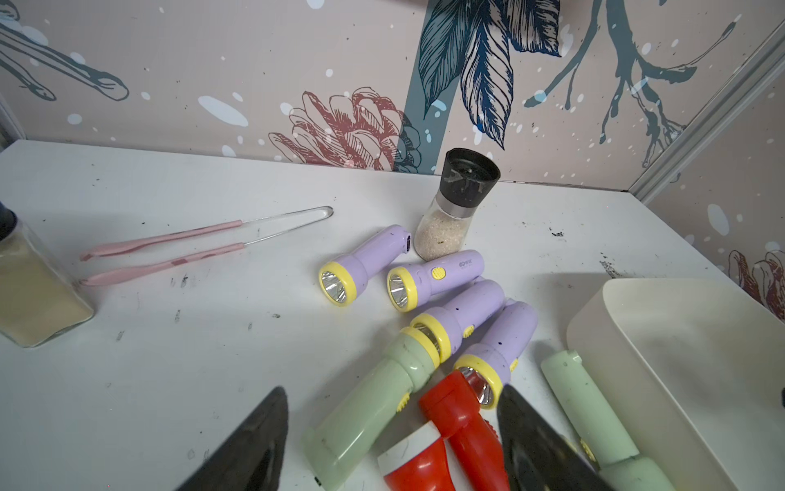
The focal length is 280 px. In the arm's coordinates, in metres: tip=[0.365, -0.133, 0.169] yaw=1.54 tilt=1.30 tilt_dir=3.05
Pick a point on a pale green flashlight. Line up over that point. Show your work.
Pale green flashlight: at (373, 407)
Going straight down, the gripper lands at: (346, 471)
Error right in the picture ≈ 0.015 m
Error up in the picture ≈ 0.035 m
Picture right, in the arm's axes = (cos(yaw), sin(yaw)) = (cos(1.54), sin(1.54)) = (0.031, 1.000)
Picture up, in the arm's axes = (-sin(yaw), cos(yaw)) = (-1.000, 0.031)
Move = error right × picture right + error up × picture up = 0.015 × (0.031, 1.000) + 0.035 × (-1.000, 0.031) = (-0.035, 0.016) m
Goal = tip + move = (0.365, -0.133) + (-0.035, 0.016) = (0.330, -0.117) m
Length of the move = √((-0.035)² + 0.016²) = 0.038 m
Lined up before the move (within 0.02 m)? 0.038 ≥ 0.02, so no
